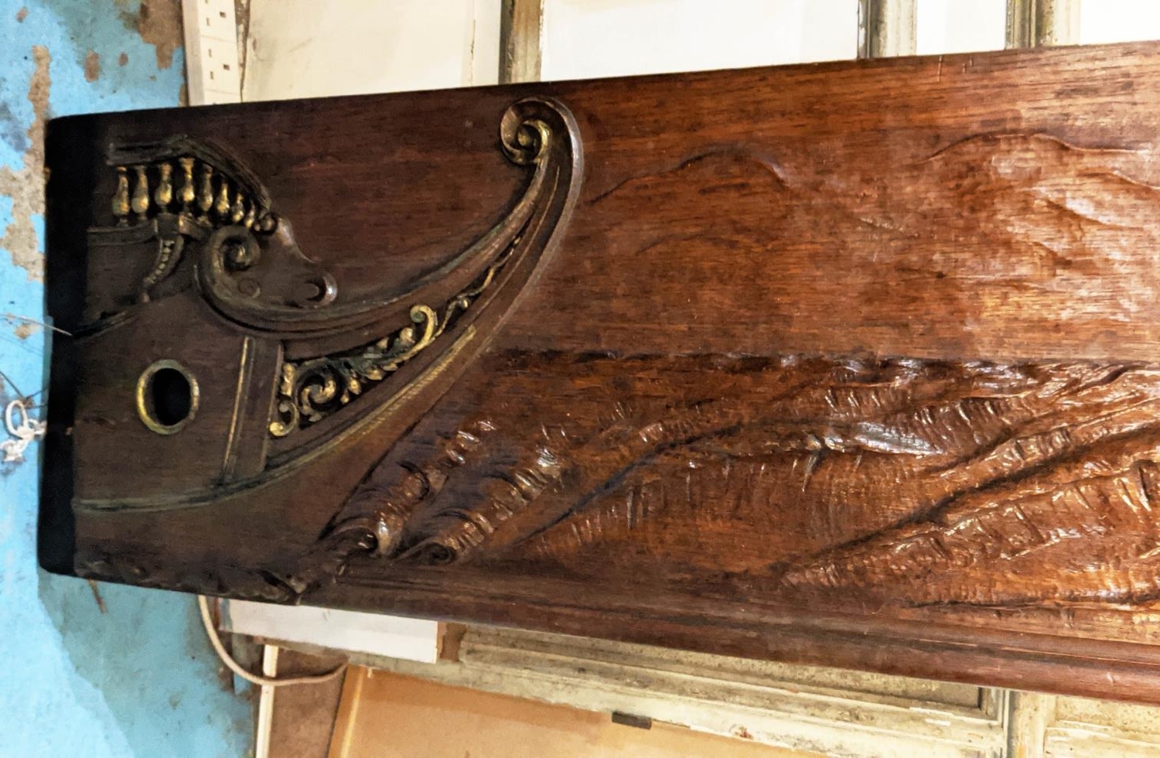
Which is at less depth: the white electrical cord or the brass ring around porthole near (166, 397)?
The brass ring around porthole.
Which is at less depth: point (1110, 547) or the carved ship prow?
Point (1110, 547).
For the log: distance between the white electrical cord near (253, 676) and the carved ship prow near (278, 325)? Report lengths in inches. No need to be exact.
19 inches.
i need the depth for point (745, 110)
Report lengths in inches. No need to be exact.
28 inches.
